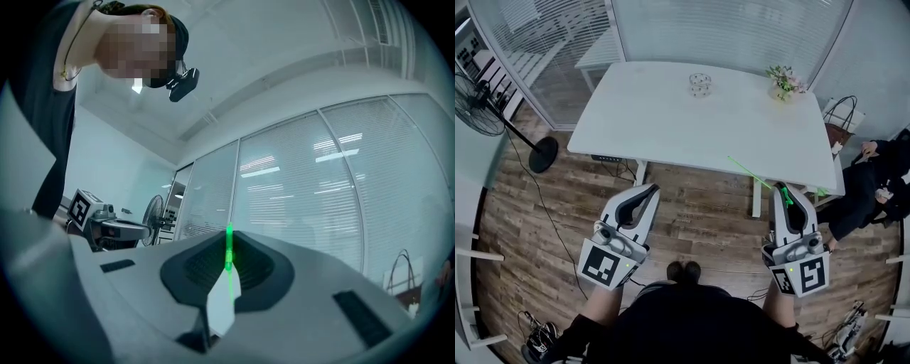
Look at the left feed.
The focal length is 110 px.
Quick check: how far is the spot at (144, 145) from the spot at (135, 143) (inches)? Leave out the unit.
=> 9.1
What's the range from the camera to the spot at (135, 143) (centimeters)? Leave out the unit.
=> 198.2
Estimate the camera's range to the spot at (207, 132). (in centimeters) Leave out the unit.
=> 235.7
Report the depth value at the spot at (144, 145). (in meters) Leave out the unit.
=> 2.173
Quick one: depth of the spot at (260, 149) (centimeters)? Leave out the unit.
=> 120.3
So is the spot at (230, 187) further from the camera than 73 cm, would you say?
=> Yes.
